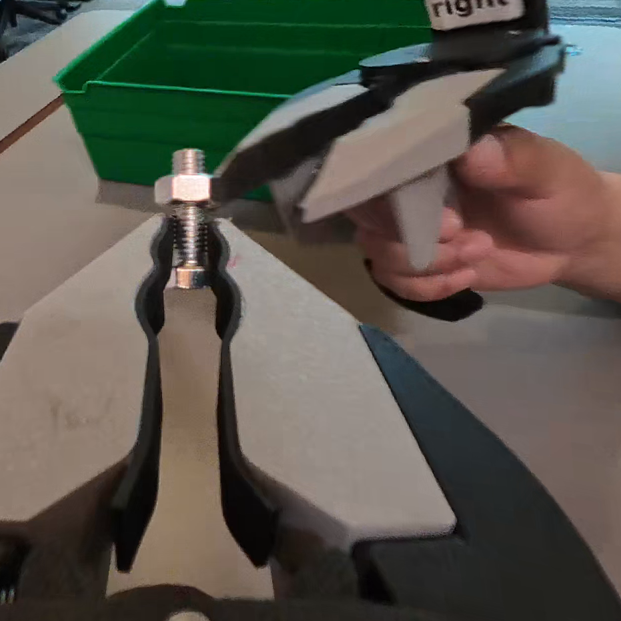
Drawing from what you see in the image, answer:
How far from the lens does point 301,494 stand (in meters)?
0.070

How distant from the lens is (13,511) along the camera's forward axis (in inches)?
2.38

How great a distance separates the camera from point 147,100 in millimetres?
384

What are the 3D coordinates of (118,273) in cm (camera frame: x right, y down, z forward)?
(-3.9, -0.8, 10.2)

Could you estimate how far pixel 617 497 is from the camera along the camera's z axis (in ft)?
0.980

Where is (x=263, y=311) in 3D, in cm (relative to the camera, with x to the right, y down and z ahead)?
(-1.0, 0.0, 9.9)

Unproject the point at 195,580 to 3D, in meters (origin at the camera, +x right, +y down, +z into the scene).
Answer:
(-0.057, 0.123, 0.252)

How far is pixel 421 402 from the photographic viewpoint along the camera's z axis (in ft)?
0.286

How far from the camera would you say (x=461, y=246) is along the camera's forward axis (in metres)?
0.252

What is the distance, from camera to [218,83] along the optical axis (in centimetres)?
57.4

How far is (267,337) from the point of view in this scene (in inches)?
3.70

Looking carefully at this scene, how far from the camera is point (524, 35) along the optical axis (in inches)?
9.11
